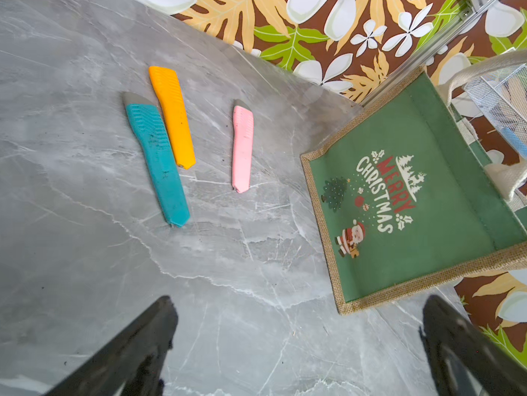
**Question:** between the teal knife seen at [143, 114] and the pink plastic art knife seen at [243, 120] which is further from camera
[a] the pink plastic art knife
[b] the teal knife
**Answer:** a

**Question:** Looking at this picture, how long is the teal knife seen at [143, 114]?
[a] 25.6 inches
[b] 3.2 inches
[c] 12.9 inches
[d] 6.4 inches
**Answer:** d

